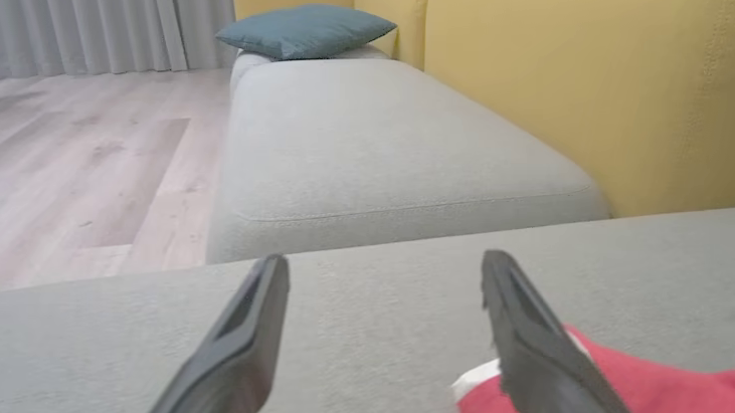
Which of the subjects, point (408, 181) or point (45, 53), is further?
point (45, 53)

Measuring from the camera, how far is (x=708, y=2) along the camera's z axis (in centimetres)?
58.2

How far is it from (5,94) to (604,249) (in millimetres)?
3456

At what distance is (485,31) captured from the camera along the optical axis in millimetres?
1161

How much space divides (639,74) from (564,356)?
2.383ft

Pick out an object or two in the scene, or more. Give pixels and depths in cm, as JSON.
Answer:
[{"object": "blue pillow", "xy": [305, 29], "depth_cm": 166.6}]

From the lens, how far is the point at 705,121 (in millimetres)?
611

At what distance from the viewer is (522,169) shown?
0.71m

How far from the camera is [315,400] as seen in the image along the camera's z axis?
282 millimetres

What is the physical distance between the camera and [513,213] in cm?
65.5

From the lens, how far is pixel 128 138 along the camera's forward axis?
2076 millimetres

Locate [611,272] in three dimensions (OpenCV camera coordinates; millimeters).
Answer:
(202, 55, 396)

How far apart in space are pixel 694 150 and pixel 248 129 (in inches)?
27.82

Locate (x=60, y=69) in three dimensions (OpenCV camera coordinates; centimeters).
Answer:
(-210.4, -93.9, 341.9)

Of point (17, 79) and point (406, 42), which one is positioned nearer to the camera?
point (406, 42)

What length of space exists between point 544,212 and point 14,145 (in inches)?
85.00

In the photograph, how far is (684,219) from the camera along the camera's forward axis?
511mm

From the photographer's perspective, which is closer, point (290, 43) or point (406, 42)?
point (290, 43)
